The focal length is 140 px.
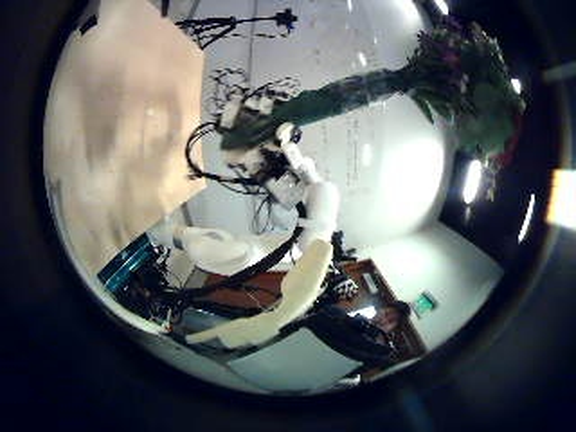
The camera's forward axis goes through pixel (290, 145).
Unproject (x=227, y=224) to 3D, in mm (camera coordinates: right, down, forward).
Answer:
(-636, 796, 1197)

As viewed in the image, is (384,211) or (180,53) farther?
(384,211)

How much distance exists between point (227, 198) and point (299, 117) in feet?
4.21

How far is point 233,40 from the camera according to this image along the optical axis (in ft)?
3.38

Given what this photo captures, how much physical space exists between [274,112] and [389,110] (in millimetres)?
1498

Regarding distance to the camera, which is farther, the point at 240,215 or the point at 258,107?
the point at 240,215

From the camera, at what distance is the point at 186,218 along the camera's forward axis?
1.19 m

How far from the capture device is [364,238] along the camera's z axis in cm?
123.9

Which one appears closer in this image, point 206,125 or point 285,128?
point 285,128

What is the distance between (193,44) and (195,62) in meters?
0.10

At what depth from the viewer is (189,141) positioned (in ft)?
1.06

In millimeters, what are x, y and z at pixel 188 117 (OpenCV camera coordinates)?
(-487, -135, 548)

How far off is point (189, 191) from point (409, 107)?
2.08 metres

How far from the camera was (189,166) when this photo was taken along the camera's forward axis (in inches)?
12.21

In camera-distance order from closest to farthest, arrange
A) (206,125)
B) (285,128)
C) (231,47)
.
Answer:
(285,128), (206,125), (231,47)

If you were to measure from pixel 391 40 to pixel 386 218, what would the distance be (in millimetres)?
2092

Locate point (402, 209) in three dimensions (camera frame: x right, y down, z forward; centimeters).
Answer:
(136.9, 77.7, 125.6)

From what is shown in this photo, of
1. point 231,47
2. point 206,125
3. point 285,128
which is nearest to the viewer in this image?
point 285,128

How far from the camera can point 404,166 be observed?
4.043 ft

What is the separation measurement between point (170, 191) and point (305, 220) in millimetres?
521

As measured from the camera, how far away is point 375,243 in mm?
1252

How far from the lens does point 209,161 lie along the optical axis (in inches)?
44.23

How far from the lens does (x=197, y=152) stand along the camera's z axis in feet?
2.07
